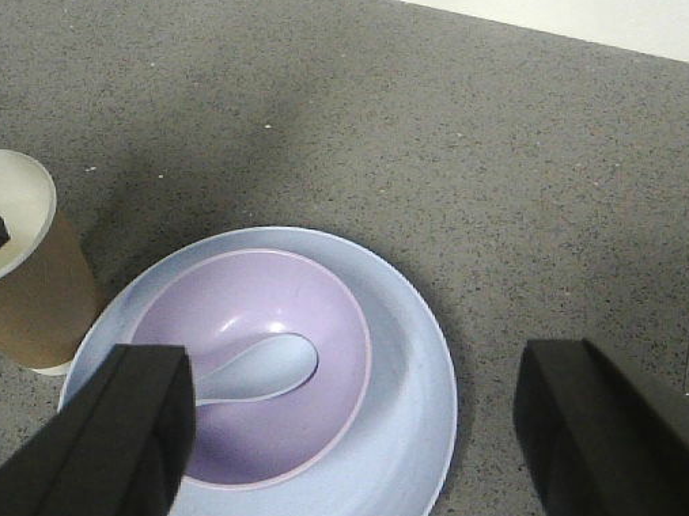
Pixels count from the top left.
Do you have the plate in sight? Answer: Yep.
